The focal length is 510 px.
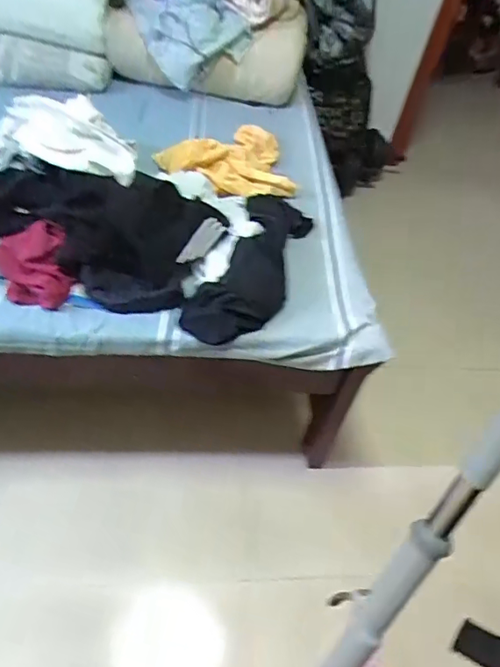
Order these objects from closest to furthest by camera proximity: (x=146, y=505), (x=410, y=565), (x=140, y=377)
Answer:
1. (x=410, y=565)
2. (x=140, y=377)
3. (x=146, y=505)

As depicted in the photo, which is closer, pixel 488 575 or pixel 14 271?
pixel 14 271

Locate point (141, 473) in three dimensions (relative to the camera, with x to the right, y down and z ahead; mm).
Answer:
(-238, 307, 1129)

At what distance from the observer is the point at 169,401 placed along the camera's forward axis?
1.095m

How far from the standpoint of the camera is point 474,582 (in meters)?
1.305

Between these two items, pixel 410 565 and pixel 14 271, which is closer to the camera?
pixel 410 565

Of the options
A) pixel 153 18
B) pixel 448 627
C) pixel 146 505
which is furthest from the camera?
pixel 153 18

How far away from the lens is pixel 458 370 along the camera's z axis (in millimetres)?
1777

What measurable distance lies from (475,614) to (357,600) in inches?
37.98

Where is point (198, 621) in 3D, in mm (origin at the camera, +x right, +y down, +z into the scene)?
(-107, 599, 1069)

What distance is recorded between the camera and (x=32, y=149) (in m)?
0.960

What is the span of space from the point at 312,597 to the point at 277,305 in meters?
0.629

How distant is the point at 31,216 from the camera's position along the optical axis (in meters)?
0.964

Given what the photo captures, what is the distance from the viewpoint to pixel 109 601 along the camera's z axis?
105.9 cm

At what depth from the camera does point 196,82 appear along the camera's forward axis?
1.478m

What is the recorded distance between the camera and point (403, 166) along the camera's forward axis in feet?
7.257

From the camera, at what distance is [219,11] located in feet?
4.529

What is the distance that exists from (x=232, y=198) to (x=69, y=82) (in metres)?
0.640

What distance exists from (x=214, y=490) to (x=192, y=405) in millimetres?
201

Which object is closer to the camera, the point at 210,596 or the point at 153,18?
the point at 210,596

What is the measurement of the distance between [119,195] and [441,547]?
793 mm

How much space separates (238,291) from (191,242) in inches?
6.00

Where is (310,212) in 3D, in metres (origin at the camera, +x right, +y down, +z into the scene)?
(0.140, -0.277, 1.182)
